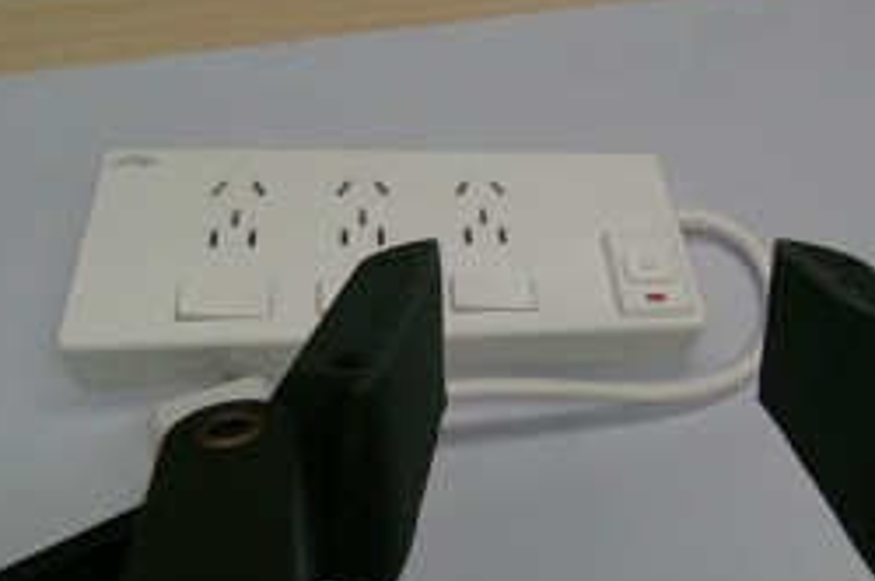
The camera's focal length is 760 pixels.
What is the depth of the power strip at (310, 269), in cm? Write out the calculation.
Real size ≈ 20.7 cm
Edge pixels: (78, 269), (687, 269)
Apparent size = 687 - 78 = 609 px
Depth = focal length × real size / apparent size = 760 × 20.7 / 609 = 25.8 cm
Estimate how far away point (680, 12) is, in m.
0.420
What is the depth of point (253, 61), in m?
0.349
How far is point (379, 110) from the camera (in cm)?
34.2
